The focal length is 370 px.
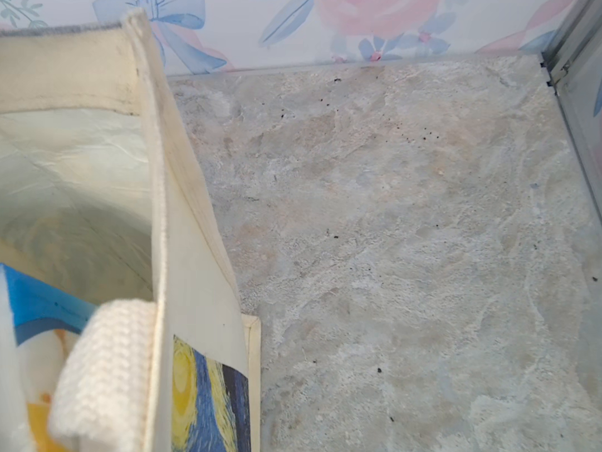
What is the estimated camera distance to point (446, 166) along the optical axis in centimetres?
46.5

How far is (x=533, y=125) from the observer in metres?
0.495

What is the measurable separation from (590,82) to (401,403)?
0.425m

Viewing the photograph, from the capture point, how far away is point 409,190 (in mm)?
448

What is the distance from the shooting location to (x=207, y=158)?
0.462m

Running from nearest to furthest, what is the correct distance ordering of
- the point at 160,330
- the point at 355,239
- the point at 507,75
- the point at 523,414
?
the point at 160,330
the point at 523,414
the point at 355,239
the point at 507,75

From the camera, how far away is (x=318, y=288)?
387mm

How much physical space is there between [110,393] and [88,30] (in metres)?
0.102

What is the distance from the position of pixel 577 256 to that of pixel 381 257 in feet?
0.592

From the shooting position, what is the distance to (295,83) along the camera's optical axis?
52.3cm

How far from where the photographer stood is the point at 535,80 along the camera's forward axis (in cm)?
52.6

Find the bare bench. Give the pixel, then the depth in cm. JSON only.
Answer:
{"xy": [437, 278], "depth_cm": 40.0}

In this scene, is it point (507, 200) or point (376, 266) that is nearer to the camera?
point (376, 266)

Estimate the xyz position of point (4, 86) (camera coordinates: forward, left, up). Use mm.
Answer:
(121, 107, 48)

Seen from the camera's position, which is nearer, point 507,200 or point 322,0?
point 507,200

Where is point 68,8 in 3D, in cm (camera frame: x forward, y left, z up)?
(45.0, 29.4, 25.7)

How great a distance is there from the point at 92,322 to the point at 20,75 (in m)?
0.097

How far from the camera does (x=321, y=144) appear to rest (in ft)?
1.561
